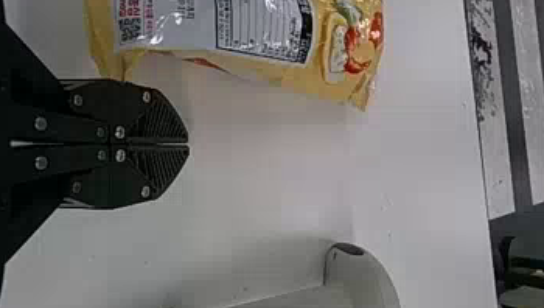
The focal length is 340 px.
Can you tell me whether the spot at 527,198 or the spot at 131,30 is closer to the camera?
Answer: The spot at 131,30
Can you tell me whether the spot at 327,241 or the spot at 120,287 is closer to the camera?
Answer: The spot at 120,287
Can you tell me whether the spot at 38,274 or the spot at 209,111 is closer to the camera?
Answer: The spot at 38,274
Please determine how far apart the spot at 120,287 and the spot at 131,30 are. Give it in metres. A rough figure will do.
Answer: Approx. 0.14m
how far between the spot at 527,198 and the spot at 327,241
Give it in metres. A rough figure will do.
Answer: Approx. 2.79m
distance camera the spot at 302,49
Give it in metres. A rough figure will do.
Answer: Approx. 0.21m
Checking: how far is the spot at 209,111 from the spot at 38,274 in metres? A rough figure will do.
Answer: Approx. 0.13m
